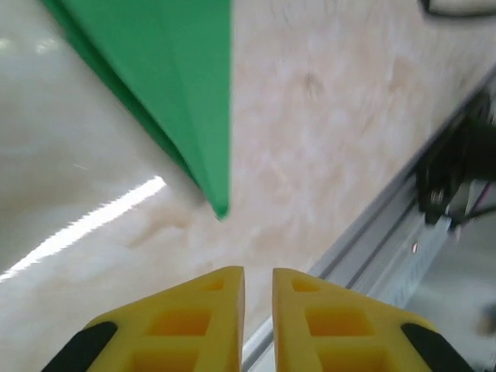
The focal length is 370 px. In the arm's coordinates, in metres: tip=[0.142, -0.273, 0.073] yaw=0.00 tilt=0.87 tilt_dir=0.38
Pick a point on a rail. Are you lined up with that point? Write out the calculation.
Rail: at (385, 212)
Spot straight below the gripper: (132, 222)
Gap right in the picture: about 0.208 m
Gap up in the picture: about -0.047 m (as if seen from straight overhead; perspective puts the point's pixel above the landing spot)
Picture right, in the arm's axes = (cos(yaw), sin(yaw)) = (cos(0.00), sin(0.00)) = (1.000, 0.000)
Picture up, in the arm's axes = (-sin(yaw), cos(yaw)) = (0.000, 1.000)
Move = gap right * picture right + gap up * picture up = 0.208 * (1.000, 0.000) + (-0.047) * (0.000, 1.000) = (0.208, -0.047) m
New position = tip + move = (0.142, -0.273) + (0.208, -0.047) = (0.350, -0.320) m
Length of the move = sqrt(0.208^2 + (-0.047)^2) = 0.213 m
Lined up (within 0.02 m)? 0.213 >= 0.02, so no
